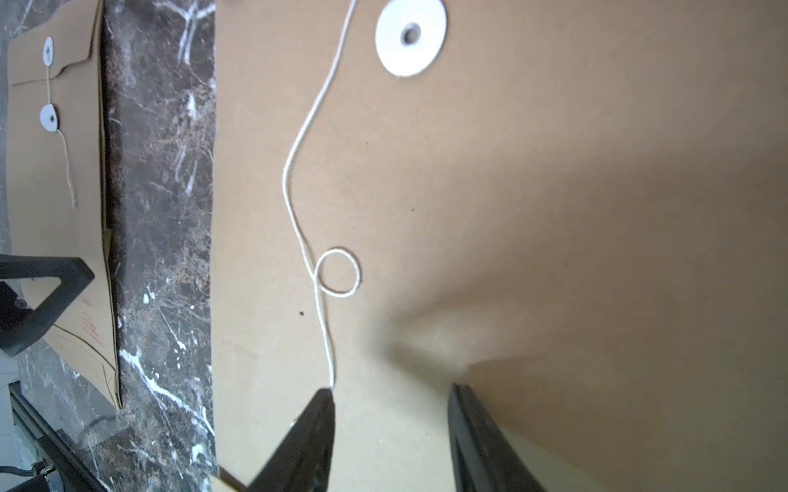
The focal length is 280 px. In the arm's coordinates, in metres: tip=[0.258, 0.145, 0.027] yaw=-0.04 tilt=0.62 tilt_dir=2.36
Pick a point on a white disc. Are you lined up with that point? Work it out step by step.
White disc: at (411, 21)
Going straight down, the gripper lands at: (409, 383)
Offset right in the image ≈ 0.000 m
Offset up in the image ≈ 0.123 m
Image right, in the arm's axes = (cos(yaw), sin(yaw)) = (cos(-0.04), sin(-0.04)) = (0.999, -0.040)
Image up, in the arm's axes = (-sin(yaw), cos(yaw)) = (0.040, 0.999)
Move = offset right · image right + offset up · image up = 0.000 · (0.999, -0.040) + 0.123 · (0.040, 0.999) = (0.005, 0.123) m
Target = tip + move = (0.258, 0.145) + (0.005, 0.123) = (0.263, 0.268) m
Distance to move = √(0.005² + 0.123²) = 0.123 m
Lined up (within 0.02 m)? 0.123 ≥ 0.02, so no
